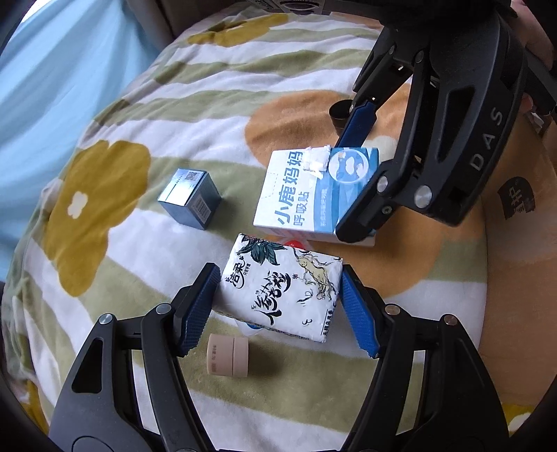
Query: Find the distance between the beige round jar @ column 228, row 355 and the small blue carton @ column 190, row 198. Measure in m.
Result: 0.118 metres
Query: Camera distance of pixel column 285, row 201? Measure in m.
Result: 0.130 metres
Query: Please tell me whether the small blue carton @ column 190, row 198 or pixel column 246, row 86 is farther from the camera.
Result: Pixel column 246, row 86
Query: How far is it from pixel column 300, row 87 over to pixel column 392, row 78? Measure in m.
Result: 0.174 metres
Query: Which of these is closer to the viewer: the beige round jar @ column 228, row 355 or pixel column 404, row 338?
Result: Pixel column 404, row 338
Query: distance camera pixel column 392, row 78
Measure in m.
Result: 0.106 metres
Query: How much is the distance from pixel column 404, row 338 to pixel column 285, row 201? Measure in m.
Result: 0.099 metres
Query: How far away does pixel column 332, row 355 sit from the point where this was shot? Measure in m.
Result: 0.132 metres
